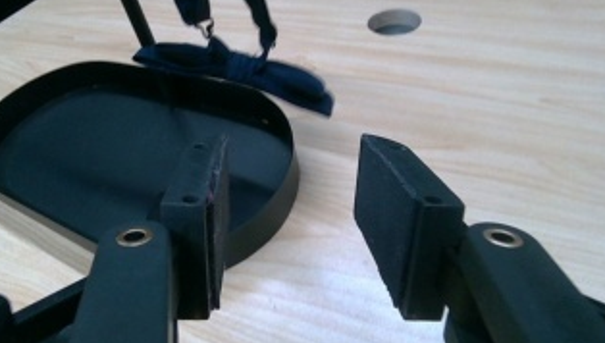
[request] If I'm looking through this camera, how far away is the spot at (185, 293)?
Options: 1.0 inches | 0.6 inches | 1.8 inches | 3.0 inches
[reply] 3.0 inches
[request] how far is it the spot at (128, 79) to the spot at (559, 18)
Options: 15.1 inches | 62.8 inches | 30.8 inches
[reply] 15.1 inches
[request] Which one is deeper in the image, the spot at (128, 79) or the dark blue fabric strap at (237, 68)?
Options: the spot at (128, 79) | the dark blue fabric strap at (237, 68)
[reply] the spot at (128, 79)
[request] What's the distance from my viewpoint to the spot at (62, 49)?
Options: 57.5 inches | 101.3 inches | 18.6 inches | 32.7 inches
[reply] 18.6 inches
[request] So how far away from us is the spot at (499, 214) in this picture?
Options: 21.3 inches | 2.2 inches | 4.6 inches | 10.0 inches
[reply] 10.0 inches
